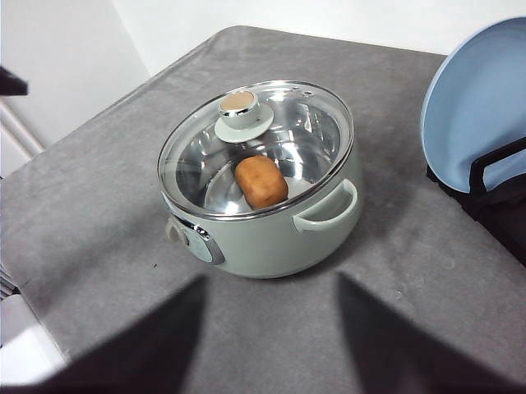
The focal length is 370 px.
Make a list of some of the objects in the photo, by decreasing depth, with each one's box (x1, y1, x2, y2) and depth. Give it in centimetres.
1. glass pot lid: [157, 80, 353, 220], 50.1 cm
2. light green cooking pot: [158, 80, 363, 278], 49.6 cm
3. black dish rack: [427, 136, 526, 267], 44.7 cm
4. blue plate: [421, 17, 526, 193], 44.4 cm

